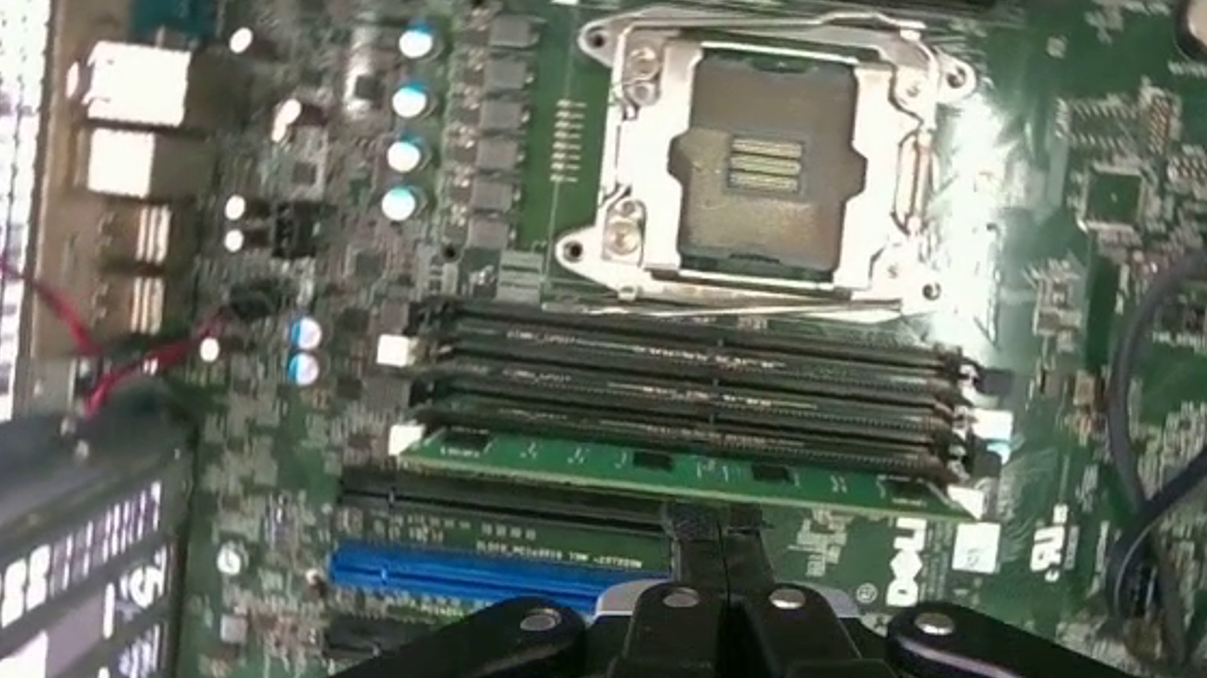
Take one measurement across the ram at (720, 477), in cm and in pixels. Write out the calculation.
Real span ≈ 13.4 cm
Endpoints: (412, 446), (964, 503)
Span in the image = √((964 − 412)² + (503 − 446)²) = 555 px
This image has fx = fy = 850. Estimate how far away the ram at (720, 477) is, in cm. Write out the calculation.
Distance = focal length × real span ÷ span in the image = 850 × 13.4 ÷ 555 = 20.5 cm
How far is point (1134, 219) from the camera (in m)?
0.223
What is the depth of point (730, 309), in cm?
22.2
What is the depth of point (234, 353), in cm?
22.2
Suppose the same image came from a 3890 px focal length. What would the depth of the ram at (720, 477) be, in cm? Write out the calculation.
Distance = focal length × real span ÷ span in the image = 3890 × 13.4 ÷ 555 = 93.9 cm
